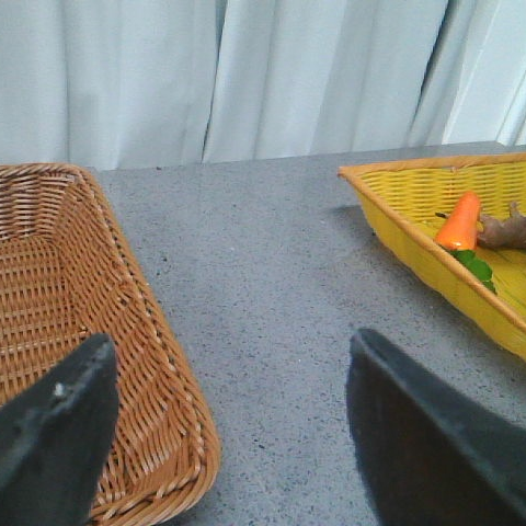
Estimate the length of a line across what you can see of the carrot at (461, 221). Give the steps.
Physical span ~ 3.2 cm
Opposite edges: (450, 214), (477, 232)
Span in the image = sqrt((477 - 450)**2 + (232 - 214)**2) = 32 px
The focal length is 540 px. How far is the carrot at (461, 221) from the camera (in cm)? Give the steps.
Depth = focal length * physical span / span in the image = 540 * 3.2 / 32 = 54.0 cm
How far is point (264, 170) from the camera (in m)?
0.70
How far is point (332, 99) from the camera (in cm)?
71.8
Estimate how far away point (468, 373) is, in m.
0.43
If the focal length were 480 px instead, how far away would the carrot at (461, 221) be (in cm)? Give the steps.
Depth = focal length * physical span / span in the image = 480 * 3.2 / 32 = 48.0 cm
